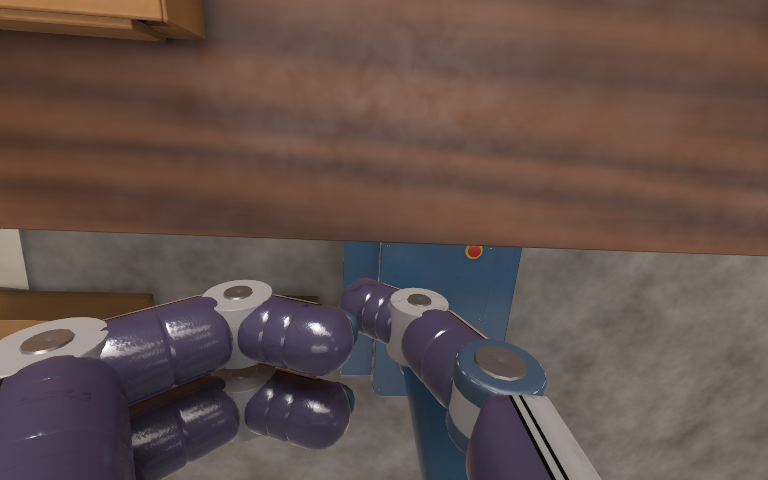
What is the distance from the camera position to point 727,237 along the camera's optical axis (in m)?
0.40

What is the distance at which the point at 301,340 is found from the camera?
0.248 ft

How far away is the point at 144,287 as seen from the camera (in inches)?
47.49

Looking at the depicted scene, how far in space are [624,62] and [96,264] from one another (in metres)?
1.48

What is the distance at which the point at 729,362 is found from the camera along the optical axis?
1478 mm

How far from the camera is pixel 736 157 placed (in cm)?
36.7

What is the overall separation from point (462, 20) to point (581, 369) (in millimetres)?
1539

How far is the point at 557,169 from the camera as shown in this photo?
36.0 centimetres

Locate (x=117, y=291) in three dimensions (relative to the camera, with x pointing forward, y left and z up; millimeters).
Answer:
(1205, 920, -178)

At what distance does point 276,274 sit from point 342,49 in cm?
101.2

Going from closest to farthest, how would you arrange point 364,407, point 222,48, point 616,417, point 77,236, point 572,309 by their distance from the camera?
point 222,48 → point 77,236 → point 572,309 → point 364,407 → point 616,417

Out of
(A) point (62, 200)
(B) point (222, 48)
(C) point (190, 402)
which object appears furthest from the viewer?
(A) point (62, 200)

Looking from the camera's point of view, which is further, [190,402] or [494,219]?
[494,219]

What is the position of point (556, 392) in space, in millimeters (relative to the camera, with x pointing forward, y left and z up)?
(1475, -728, -644)

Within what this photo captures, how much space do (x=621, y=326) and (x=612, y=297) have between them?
147mm

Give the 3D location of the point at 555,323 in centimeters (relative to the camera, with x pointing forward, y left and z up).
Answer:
(135.9, -66.7, -32.5)

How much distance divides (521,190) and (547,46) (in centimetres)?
13.4

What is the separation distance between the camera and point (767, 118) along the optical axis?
35.5 centimetres

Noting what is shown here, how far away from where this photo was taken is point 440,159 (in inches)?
13.74

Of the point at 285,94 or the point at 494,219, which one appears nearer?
the point at 285,94

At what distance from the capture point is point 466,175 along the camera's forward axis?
1.168ft

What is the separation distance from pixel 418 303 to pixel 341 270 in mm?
1138

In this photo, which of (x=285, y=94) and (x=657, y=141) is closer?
(x=285, y=94)
